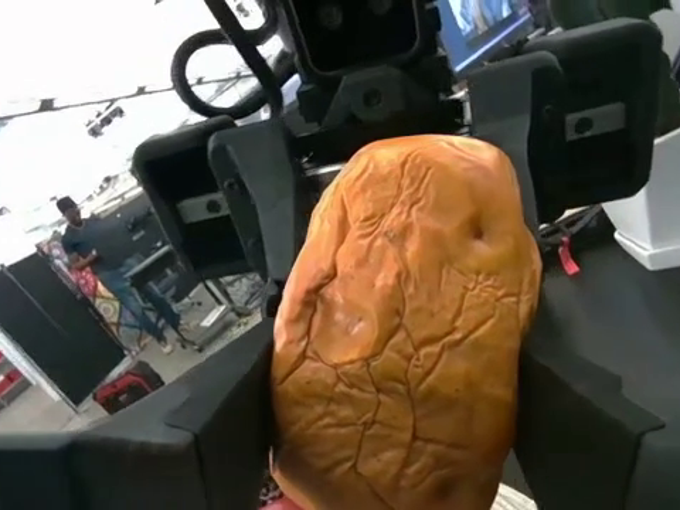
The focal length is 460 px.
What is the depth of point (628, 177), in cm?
16.2
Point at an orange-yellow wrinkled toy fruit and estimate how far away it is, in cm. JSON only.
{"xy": [408, 302], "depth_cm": 8.7}
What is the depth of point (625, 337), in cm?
41.7
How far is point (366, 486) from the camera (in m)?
0.085
